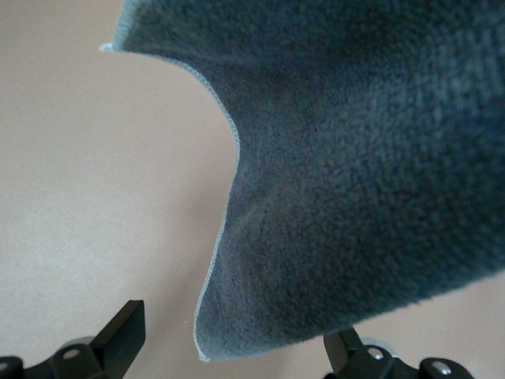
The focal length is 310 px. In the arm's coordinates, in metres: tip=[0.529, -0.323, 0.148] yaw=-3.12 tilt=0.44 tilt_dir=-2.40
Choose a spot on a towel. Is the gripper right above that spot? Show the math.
Towel: pixel (364, 106)
Where the gripper would land: (222, 300)
Gap right in the picture ≈ 0.027 m
Gap up in the picture ≈ 0.081 m
Picture right, in the arm's axes = (cos(yaw), sin(yaw)) = (cos(-3.12), sin(-3.12)) = (-1.000, -0.022)
Picture up, in the arm's axes = (-sin(yaw), cos(yaw)) = (0.022, -1.000)
Move = gap right × picture right + gap up × picture up = 0.027 × (-1.000, -0.022) + 0.081 × (0.022, -1.000) = (-0.025, -0.082) m
Target = tip + move = (0.529, -0.323) + (-0.025, -0.082) = (0.504, -0.405) m
Length of the move = √((-0.025)² + (-0.082)²) = 0.086 m
Lined up (within 0.02 m)? 0.086 ≥ 0.02, so no
